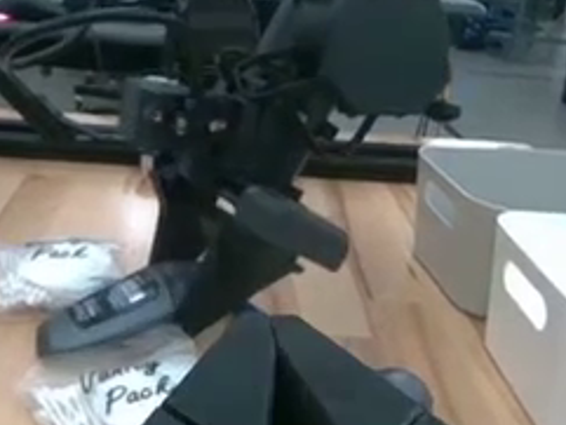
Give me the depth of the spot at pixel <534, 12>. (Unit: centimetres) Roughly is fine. 510 cm
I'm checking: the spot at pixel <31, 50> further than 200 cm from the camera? No
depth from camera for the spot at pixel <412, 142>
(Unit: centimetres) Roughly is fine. 84 cm
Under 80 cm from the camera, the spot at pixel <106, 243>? Yes
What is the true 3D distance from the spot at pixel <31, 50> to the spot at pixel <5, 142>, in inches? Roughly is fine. 17 in
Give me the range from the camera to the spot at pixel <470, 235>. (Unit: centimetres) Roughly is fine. 51 cm
